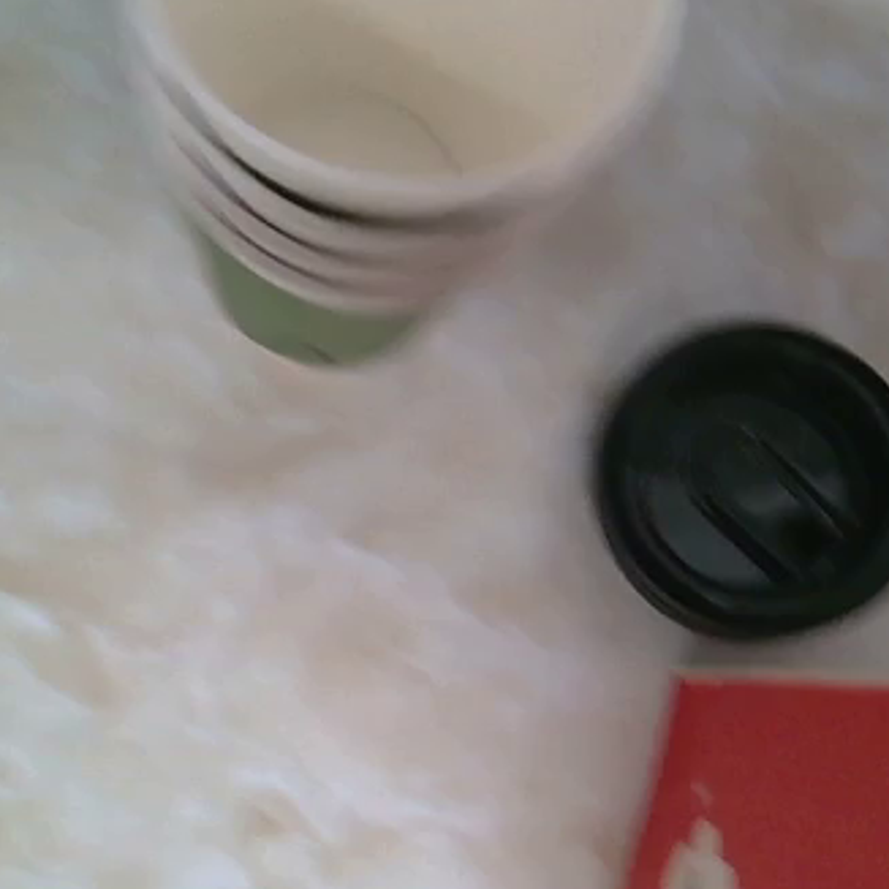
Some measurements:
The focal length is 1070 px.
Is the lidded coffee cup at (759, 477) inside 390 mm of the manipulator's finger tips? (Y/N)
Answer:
Y
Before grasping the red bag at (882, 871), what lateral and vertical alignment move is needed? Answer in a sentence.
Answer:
You point straight at the red bag at (882, 871) after moving 77 mm to the right and 89 mm down.
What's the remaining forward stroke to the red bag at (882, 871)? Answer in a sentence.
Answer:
Along the tool axis, the red bag at (882, 871) sits beyond the tool tip by 70 mm.
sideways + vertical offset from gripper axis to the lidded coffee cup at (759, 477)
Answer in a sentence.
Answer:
In gripper coordinates, pointing the fingers straight at the lidded coffee cup at (759, 477) calls for a shift of 85 mm to the right and 78 mm down.
